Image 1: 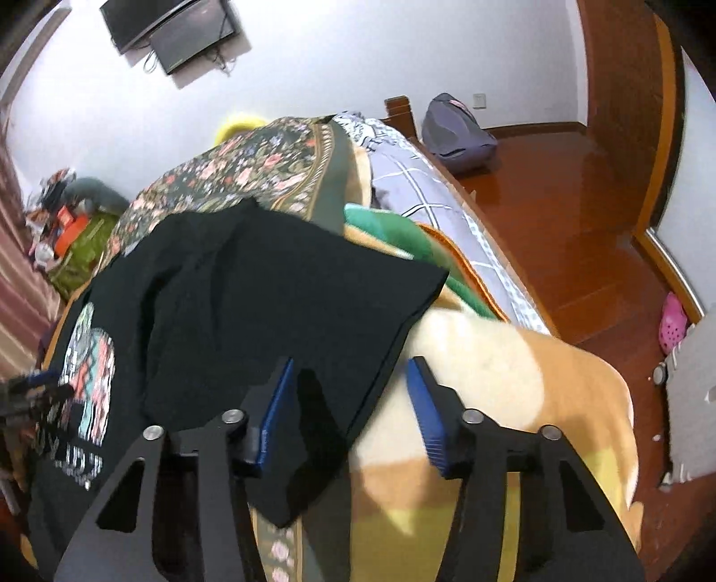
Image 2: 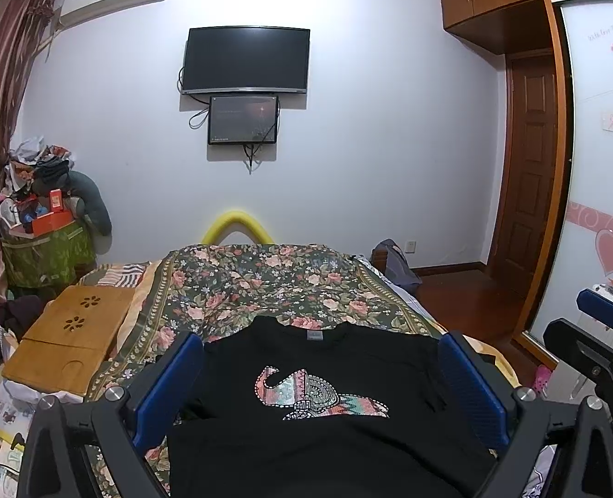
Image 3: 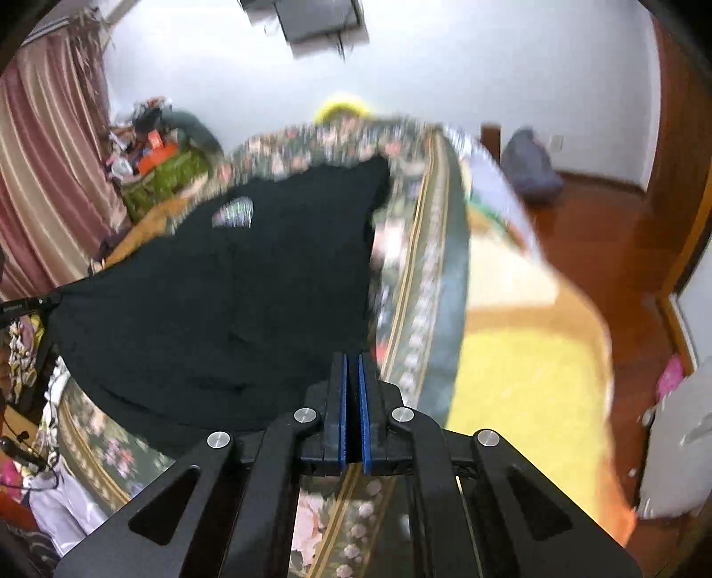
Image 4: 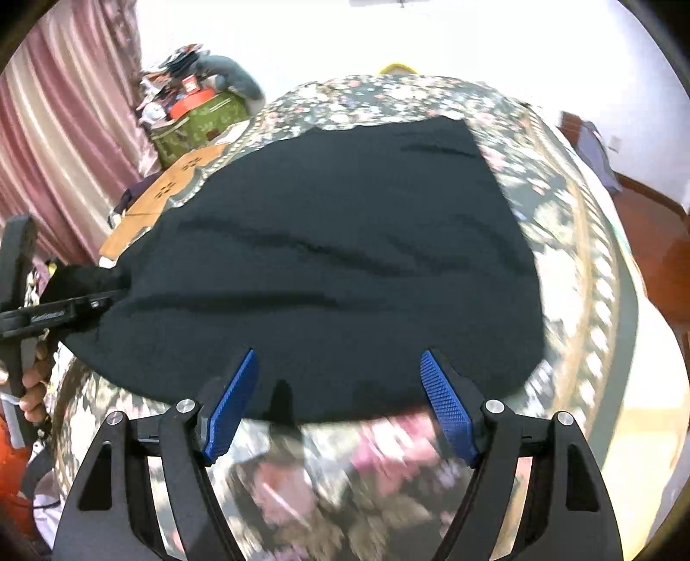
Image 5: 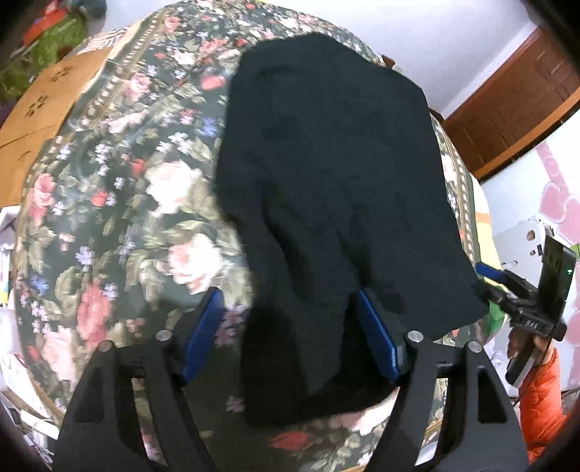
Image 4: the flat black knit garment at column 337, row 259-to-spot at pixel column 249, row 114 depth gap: 125.4 cm
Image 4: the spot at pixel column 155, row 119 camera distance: 118.6 cm
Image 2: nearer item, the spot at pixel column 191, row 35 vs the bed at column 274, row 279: the bed at column 274, row 279
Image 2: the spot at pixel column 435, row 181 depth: 195.6 cm
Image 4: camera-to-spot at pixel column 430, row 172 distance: 21.3 cm
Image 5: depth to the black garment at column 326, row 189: 15.6 cm
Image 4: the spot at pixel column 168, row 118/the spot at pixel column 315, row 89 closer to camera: the spot at pixel column 315, row 89
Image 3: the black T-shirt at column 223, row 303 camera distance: 27.2 cm
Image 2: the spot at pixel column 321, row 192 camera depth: 178.2 cm
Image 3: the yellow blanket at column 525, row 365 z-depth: 18.6 cm
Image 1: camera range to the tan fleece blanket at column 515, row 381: 10.2 cm
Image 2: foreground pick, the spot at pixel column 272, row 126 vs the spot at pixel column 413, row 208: the spot at pixel column 272, row 126
